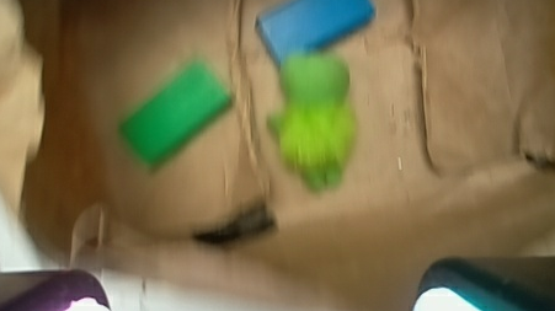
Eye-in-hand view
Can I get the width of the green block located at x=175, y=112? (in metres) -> 0.034 metres
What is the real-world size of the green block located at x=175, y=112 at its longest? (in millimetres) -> It comes to about 65 millimetres.
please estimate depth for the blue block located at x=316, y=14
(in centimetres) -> Somewhere near 23.4 centimetres.
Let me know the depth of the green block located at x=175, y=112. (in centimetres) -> Maybe 23.6 centimetres.
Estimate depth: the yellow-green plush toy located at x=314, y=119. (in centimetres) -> It's roughly 22.2 centimetres from the lens.
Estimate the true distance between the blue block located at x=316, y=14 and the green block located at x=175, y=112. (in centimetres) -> ~10.0 centimetres
